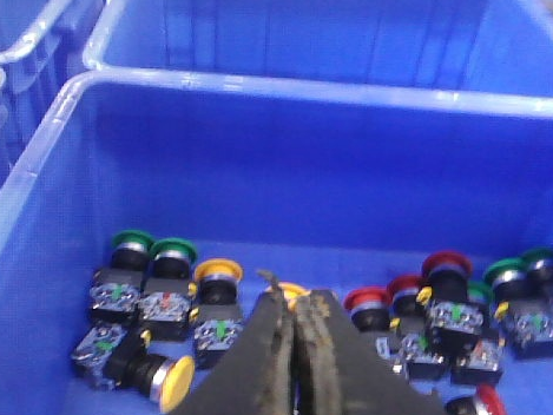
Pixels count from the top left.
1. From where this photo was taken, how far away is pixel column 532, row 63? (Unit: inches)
Around 22.4in
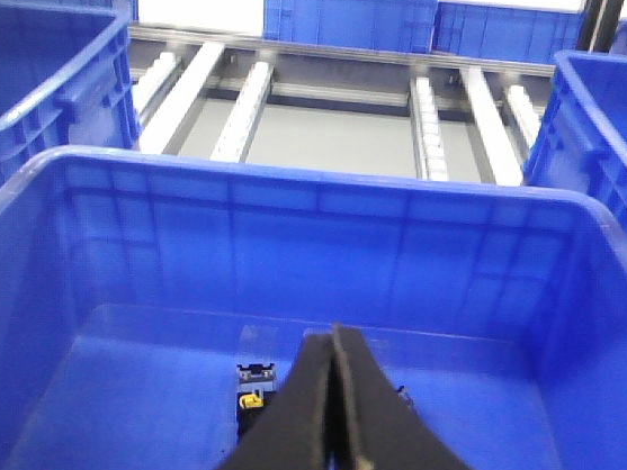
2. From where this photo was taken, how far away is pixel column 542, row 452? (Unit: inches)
Around 16.9in
